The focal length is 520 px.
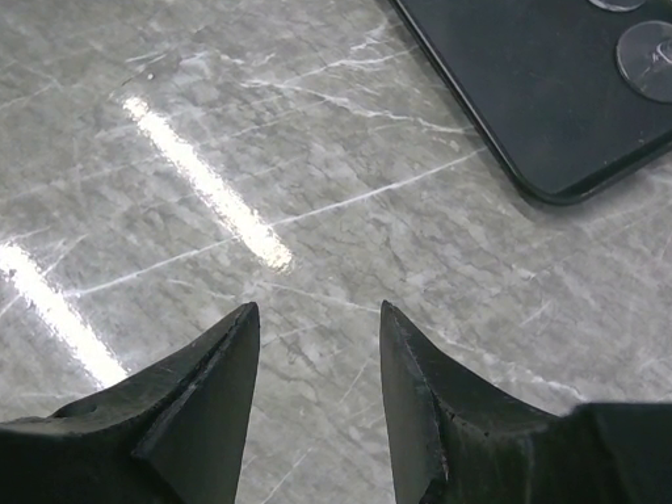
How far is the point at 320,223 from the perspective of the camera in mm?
361

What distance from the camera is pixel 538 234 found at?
370 millimetres

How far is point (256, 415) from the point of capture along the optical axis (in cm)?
32.7

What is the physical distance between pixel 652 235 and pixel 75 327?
40.8 cm

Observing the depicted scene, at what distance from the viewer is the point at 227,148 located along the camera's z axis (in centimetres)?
37.0

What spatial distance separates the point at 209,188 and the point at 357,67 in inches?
5.74

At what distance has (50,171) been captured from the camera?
0.358 meters

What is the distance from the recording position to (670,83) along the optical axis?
1.328ft

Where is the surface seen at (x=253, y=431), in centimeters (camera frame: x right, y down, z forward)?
(-5.2, 11.3, 32.5)

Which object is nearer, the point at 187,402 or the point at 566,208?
the point at 187,402

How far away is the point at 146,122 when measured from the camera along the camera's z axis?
37.1 cm

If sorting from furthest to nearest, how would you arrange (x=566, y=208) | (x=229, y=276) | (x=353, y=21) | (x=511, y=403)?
1. (x=353, y=21)
2. (x=566, y=208)
3. (x=229, y=276)
4. (x=511, y=403)

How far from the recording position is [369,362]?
1.114 feet

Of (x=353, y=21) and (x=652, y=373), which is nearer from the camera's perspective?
(x=652, y=373)

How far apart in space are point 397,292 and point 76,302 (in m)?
0.213

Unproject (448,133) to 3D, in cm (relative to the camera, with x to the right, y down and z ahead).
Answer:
(8.3, -8.8, 38.5)

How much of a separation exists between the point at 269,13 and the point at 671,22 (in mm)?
328

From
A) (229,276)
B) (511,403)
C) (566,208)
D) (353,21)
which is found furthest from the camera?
(353,21)

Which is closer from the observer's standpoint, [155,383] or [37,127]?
[155,383]

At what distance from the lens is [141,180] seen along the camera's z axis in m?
0.360

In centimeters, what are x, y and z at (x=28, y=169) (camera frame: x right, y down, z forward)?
(-21.5, -5.7, 35.7)

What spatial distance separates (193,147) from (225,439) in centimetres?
29.6

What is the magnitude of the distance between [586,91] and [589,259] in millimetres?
135
